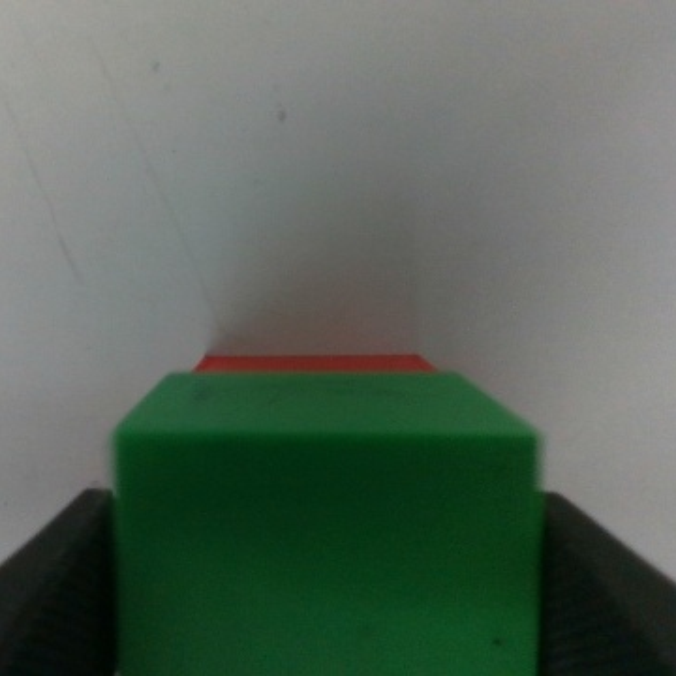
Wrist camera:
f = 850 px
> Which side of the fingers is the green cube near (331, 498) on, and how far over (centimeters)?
right: 0.2 centimetres
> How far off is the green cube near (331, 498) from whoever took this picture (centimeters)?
10.2 centimetres
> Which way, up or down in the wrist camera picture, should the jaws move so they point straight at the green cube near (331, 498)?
up
